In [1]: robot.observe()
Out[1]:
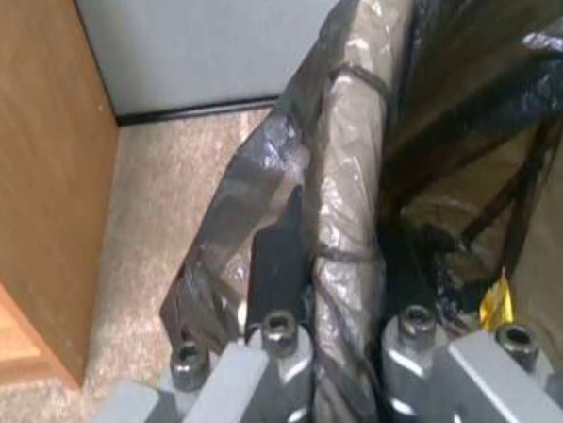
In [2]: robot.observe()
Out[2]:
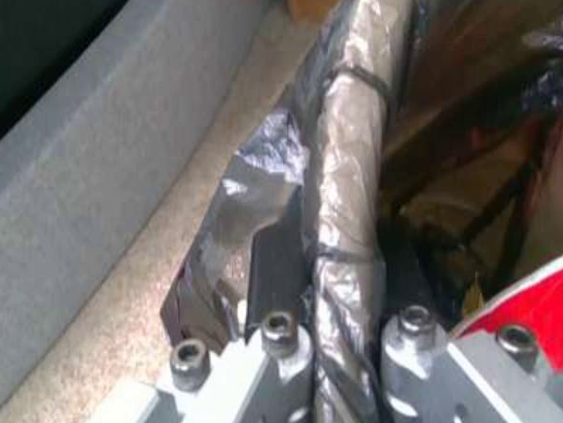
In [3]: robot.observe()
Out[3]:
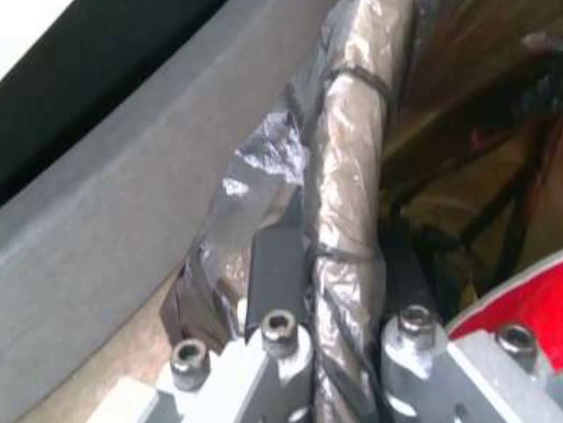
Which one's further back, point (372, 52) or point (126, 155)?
point (126, 155)
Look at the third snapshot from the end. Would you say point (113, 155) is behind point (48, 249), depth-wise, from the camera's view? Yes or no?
Yes.
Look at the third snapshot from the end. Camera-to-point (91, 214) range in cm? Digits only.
57.3
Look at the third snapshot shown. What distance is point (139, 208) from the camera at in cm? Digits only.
54.0
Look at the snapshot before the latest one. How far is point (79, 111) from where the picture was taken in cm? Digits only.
48.8
